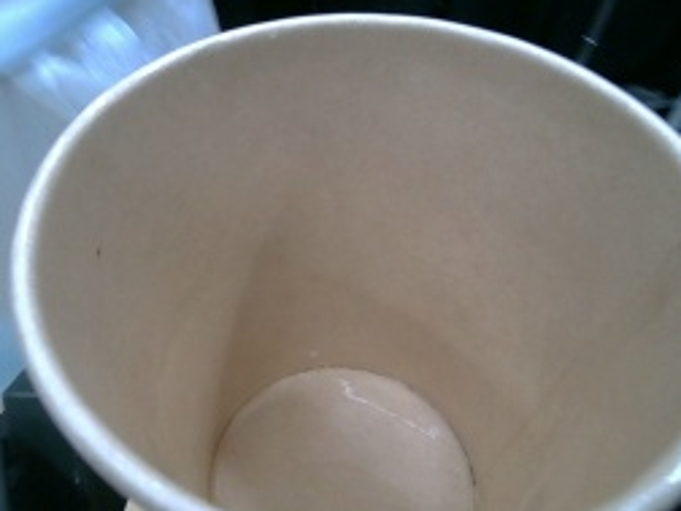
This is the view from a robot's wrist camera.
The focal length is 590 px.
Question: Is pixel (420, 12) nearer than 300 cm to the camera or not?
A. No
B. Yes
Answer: B. Yes

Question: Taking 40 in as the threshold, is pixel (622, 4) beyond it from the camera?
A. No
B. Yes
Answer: B. Yes

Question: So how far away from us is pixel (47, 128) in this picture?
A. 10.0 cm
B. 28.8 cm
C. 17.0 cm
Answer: C. 17.0 cm

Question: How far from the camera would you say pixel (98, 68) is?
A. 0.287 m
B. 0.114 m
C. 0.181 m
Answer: C. 0.181 m

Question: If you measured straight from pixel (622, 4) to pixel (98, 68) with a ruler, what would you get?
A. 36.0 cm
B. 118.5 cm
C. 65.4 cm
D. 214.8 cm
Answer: D. 214.8 cm

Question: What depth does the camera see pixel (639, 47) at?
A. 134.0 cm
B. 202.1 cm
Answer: B. 202.1 cm

